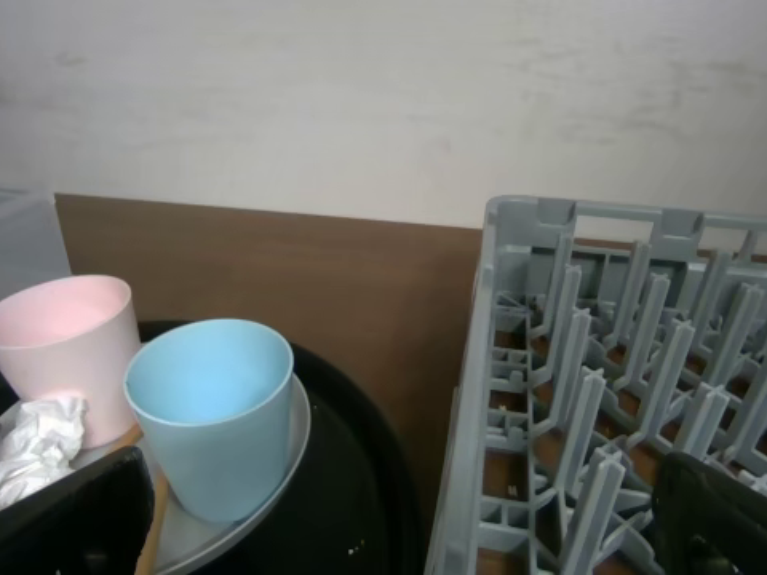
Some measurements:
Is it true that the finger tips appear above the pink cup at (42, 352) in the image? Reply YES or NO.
NO
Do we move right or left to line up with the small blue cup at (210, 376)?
left
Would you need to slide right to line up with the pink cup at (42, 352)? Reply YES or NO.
NO
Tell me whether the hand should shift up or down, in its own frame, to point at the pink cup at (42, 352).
down
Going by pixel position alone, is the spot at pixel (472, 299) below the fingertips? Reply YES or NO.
NO
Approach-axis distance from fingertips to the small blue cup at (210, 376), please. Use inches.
6.3
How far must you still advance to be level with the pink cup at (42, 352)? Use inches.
5.8
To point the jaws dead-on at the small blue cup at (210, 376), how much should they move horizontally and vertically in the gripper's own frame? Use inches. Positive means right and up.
[-3.9, -3.5]
